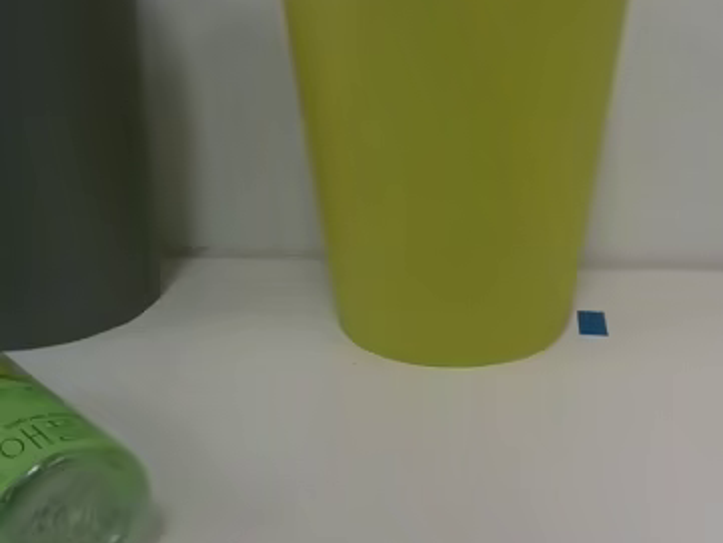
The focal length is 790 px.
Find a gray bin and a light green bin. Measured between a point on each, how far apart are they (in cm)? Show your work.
Gray bin: at (71, 133), depth ≈ 44.7 cm
Light green bin: at (455, 145), depth ≈ 39.9 cm
Gap in the image plane ≈ 22.3 cm
Depth gap = 44.7 − 39.9 = 4.8 cm
Distance = √(gap in the image plane² + depth gap²) = √(22.3² + 4.8²) = 22.8 cm
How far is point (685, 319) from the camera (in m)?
0.543
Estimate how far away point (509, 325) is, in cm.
46.9
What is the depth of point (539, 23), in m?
0.371
